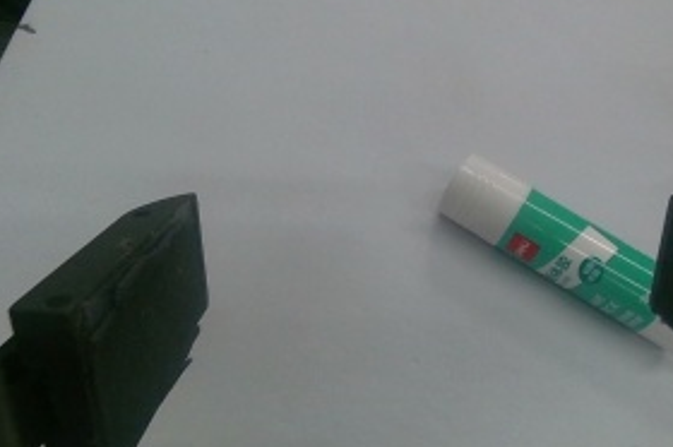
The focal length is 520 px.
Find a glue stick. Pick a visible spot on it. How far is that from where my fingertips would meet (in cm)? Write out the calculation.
Where the fingertips would meet: at (419, 246), depth ≈ 11.4 cm
Glue stick: at (556, 251), depth ≈ 18.0 cm
Forward = object depth − fingertip depth = 18.0 − 11.4 = 6.6 cm
Right of the fingertips ≈ 5.3 cm
Down from the fingertips ≈ 0.6 cm
Distance = √(forward² + right² + down²) = √(6.6² + 5.3² + 0.6²) = 8.5 cm
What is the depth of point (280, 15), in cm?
26.7
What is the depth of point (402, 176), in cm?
21.6
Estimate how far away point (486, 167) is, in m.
0.191
